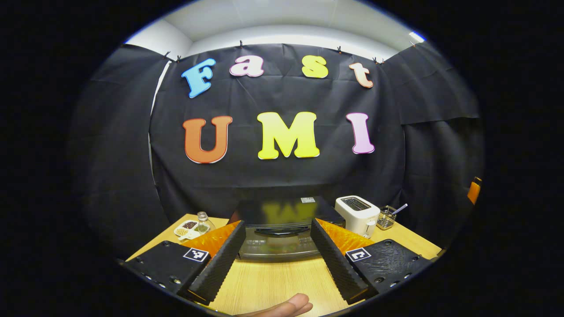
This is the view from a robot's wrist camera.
- closer to camera: the spot at (313, 122) or the spot at (335, 235)?
- The spot at (335, 235).
- I'm wondering how far the spot at (313, 122) is from the spot at (335, 235). (in centimeters) No need to be exact.
- 73 centimetres.
- Depth reading at the spot at (313, 80) (centimeters)? No need to be exact.
- 77 centimetres.
- In this picture, how far from the camera is the spot at (311, 74) (centimeters)? No need to be exact.
- 77 centimetres.
